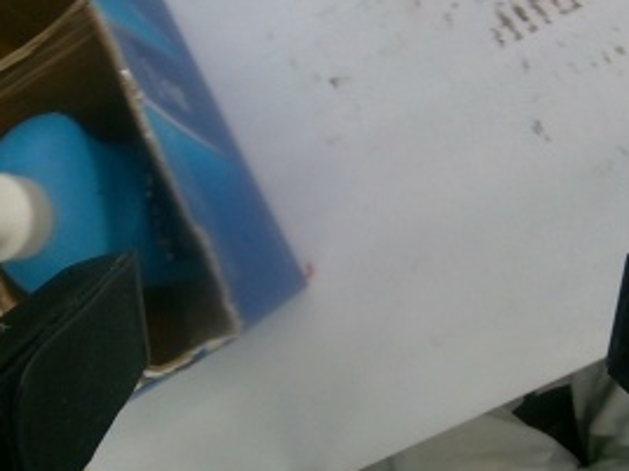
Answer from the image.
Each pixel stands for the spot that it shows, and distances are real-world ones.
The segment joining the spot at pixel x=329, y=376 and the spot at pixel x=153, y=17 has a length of 26.3 centimetres.
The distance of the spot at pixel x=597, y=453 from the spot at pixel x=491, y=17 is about 45.3 centimetres.
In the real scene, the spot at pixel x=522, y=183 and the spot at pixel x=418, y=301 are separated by 10.8 centimetres, point to point.
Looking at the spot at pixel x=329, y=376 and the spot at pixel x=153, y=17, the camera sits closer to the spot at pixel x=153, y=17.
